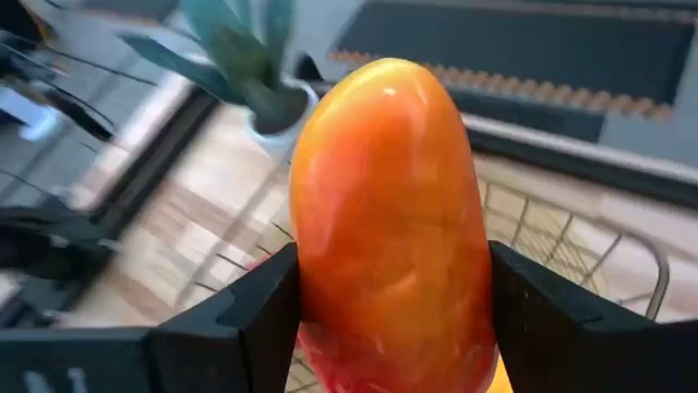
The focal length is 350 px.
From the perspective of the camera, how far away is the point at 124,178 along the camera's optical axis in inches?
21.72

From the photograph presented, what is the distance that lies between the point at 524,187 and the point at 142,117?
0.634 metres

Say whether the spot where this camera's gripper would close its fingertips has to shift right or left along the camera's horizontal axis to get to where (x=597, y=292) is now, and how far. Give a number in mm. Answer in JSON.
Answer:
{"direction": "right", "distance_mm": 208}

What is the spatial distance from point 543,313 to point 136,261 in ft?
1.795

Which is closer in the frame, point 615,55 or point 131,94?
point 615,55

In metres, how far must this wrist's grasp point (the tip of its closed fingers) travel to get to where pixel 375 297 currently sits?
0.026

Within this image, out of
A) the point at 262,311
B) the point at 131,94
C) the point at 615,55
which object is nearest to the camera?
the point at 262,311

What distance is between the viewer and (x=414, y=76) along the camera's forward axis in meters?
0.083

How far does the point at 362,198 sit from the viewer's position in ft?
0.268

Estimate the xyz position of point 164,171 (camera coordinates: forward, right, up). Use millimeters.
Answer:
(554, -294, 41)

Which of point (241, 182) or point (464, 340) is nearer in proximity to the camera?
point (464, 340)

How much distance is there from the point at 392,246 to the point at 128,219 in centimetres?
56.3

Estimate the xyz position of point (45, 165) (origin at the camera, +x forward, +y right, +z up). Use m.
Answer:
(2.037, -1.777, 0.190)

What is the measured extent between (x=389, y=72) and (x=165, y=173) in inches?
22.01

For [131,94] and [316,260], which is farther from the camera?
[131,94]

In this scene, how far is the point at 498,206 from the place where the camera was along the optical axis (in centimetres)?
37.7

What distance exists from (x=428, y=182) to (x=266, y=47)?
0.317 m

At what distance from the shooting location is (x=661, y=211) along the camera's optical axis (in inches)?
12.87

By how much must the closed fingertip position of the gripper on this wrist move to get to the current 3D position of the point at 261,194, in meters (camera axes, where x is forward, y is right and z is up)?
(0.376, -0.133, 0.023)

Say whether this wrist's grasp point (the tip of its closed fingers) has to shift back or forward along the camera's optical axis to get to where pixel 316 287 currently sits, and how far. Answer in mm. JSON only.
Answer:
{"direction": "back", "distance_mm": 20}

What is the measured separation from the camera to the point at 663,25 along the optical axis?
0.436 metres

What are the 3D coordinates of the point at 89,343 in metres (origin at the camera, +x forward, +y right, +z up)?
(0.034, -0.025, -0.014)

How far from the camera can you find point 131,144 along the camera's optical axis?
60.6 centimetres

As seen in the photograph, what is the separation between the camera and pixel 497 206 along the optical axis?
0.378 metres

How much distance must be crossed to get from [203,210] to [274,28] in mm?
277

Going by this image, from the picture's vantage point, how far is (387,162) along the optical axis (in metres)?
0.080

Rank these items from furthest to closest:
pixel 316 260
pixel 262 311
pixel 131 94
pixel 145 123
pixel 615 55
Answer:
pixel 131 94 → pixel 145 123 → pixel 615 55 → pixel 316 260 → pixel 262 311
